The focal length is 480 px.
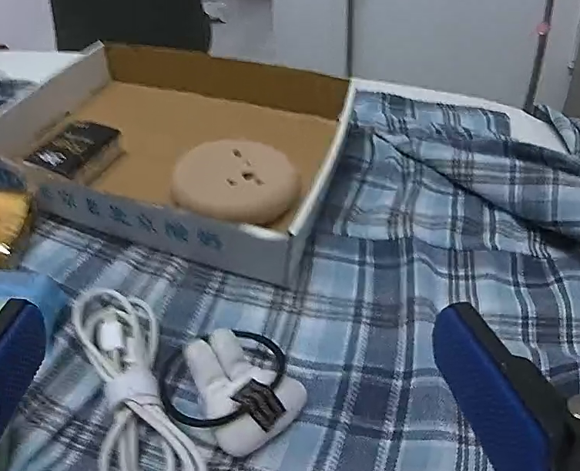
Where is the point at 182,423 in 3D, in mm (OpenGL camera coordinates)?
(-45, -83, -192)

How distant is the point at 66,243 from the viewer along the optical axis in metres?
0.270

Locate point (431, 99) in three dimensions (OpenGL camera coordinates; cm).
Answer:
(14.4, 13.1, -44.4)

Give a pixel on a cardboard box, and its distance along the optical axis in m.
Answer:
(159,156), 0.336 m

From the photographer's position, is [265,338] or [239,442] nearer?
[239,442]

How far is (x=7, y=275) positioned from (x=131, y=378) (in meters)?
0.088

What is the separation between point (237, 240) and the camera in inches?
9.49

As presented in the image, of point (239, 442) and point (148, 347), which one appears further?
point (148, 347)

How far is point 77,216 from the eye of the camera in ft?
0.891

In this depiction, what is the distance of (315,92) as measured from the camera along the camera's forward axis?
1.216ft

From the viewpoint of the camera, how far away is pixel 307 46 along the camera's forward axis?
1.418 meters

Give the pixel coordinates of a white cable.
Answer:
[138, 393]

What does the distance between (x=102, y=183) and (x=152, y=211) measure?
8.9 centimetres

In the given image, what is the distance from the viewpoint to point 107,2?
981mm

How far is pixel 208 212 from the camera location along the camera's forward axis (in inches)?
10.97

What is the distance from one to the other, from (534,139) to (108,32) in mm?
1034

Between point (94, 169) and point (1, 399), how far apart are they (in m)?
0.257

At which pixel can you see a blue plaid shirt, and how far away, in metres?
(506,254), 0.281 metres

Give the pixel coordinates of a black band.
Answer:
(237, 385)

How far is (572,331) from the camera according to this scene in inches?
9.23

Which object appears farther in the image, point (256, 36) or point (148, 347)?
point (256, 36)
